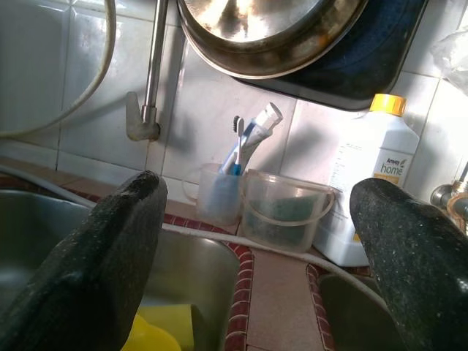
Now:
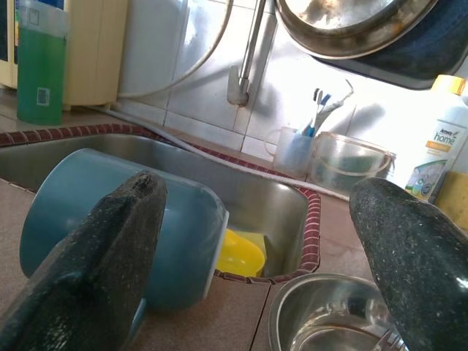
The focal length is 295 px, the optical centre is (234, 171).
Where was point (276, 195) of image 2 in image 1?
[202, 253]
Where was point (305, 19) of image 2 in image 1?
[214, 31]
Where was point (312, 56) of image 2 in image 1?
[230, 76]
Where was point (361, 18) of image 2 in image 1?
[280, 28]
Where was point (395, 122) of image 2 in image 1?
[335, 149]
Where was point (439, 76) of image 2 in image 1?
[376, 95]
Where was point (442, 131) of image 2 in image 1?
[388, 161]
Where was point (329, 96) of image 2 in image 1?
[253, 124]
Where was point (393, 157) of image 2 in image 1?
[337, 195]
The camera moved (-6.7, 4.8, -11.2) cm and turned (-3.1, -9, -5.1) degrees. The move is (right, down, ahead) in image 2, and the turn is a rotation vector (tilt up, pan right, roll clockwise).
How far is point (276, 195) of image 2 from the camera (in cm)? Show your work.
Same point in image 1: (202, 253)
Lens distortion: small
Without the rotation = (202, 253) rotated by (3.1, 9, 5.1) degrees = (242, 235)
Parallax in y = 235 − 195 = 40 px
Pixels from centre = 235 − 171 = 64 px
Depth = (focal length × move down − pixels from centre × move ahead) / parallax = (295 × 4.8 − 64 × (-11.2)) / 40 = (1416 − (-716.8)) / 40 = 2132.8 / 40 = 53.3 cm
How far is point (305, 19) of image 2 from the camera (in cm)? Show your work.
Same point in image 1: (214, 31)
Lens distortion: small
Without the rotation = (214, 31) rotated by (3.1, 9, 5.1) degrees = (274, 11)
Parallax in x = 274 − 305 = -31 px
Pixels from centre = 274 − 234 = 40 px
Depth = (focal length × move right − pixels from centre × move ahead) / parallax = (295 × (-6.7) − 40 × (-11.2)) / (-31) = (-1976.5 − (-448)) / (-31) = -1528.5 / (-31) = 49.3 cm
